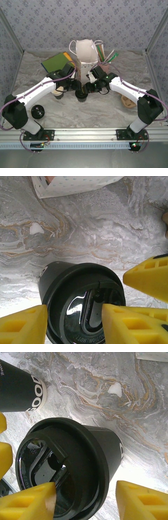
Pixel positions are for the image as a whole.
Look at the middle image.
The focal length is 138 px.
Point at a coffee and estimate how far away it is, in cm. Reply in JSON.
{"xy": [73, 291], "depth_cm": 10.9}
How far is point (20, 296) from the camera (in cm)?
21.3
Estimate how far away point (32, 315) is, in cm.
7.4
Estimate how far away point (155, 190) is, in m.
0.295
